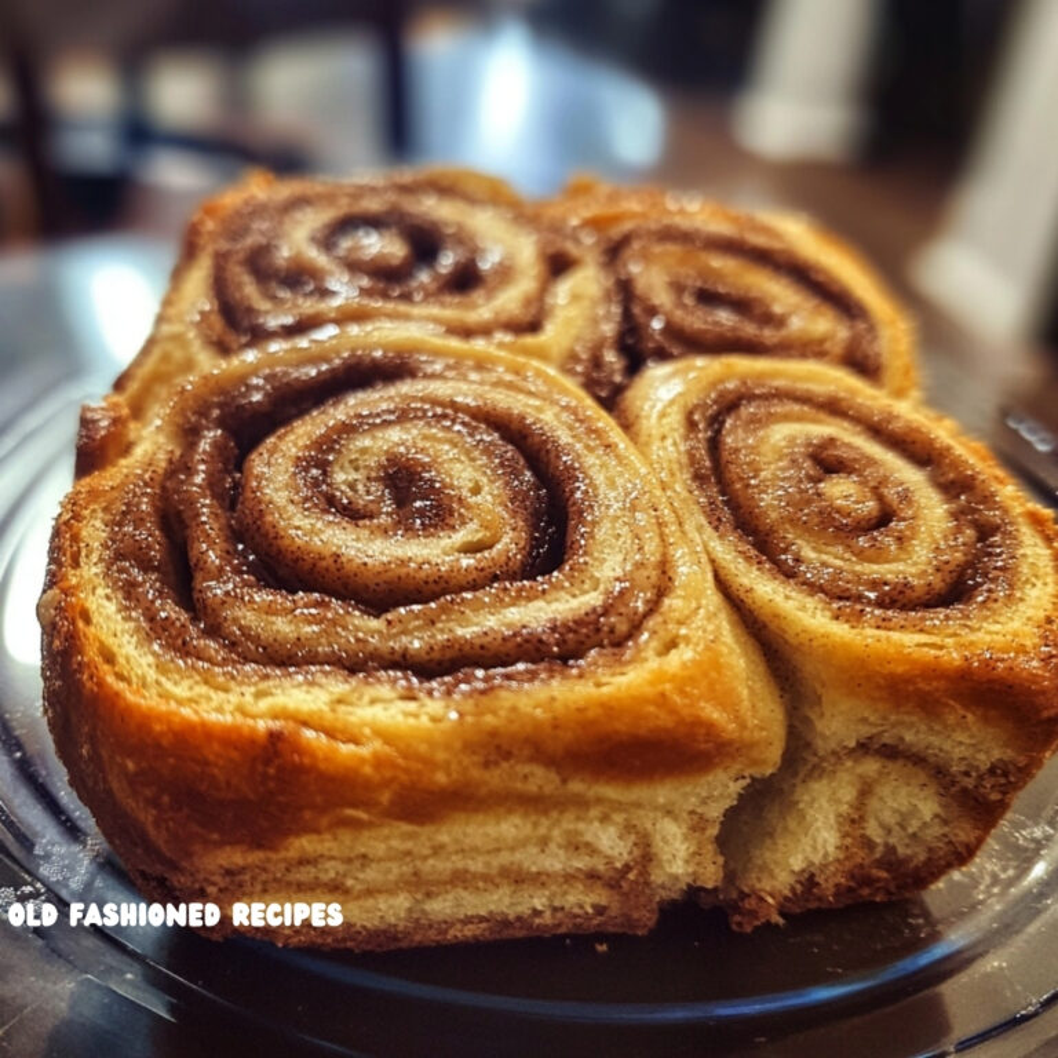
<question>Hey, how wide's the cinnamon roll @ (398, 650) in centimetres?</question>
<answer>roughly 9.5 centimetres</answer>
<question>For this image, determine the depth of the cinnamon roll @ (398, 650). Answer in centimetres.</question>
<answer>roughly 22.5 centimetres</answer>
